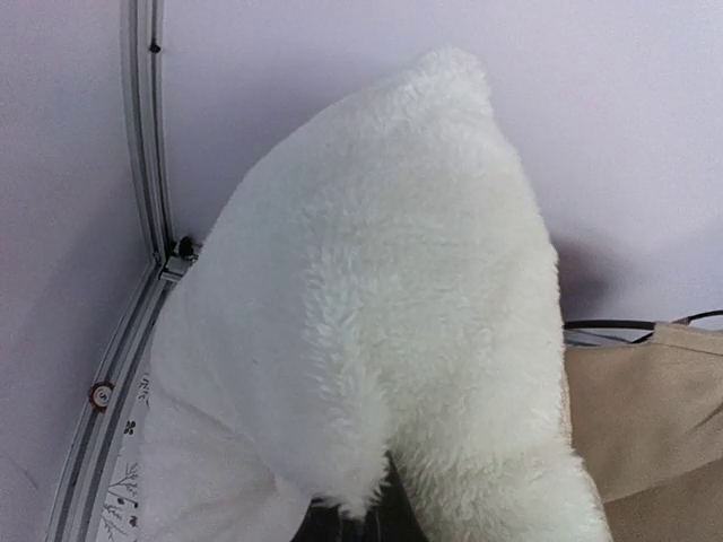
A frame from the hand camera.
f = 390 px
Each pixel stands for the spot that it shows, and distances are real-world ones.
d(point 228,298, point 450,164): 7.9 centimetres
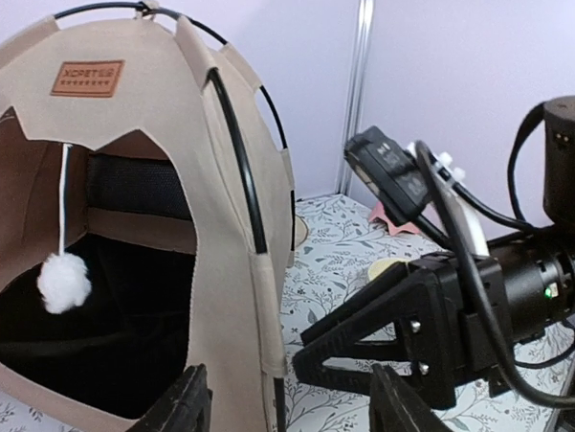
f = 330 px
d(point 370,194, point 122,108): 78.9 centimetres
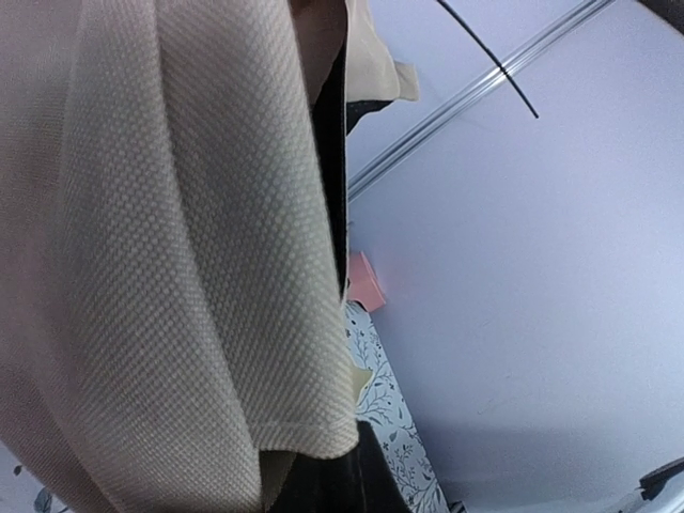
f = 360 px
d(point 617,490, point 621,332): 28.3 centimetres
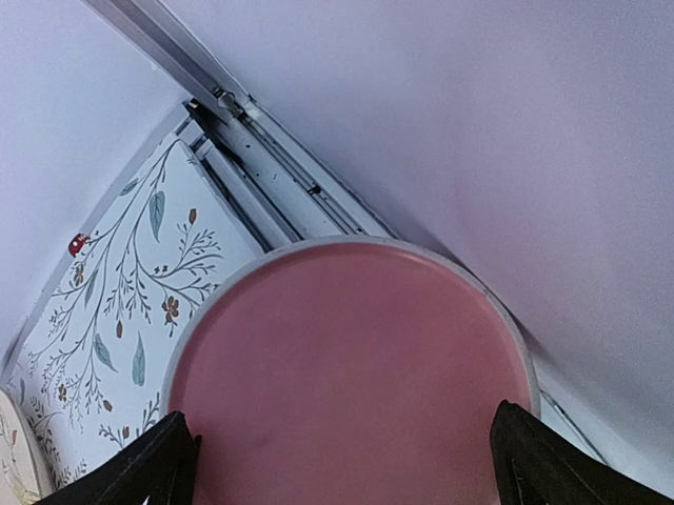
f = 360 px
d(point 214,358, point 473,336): 8.0 centimetres
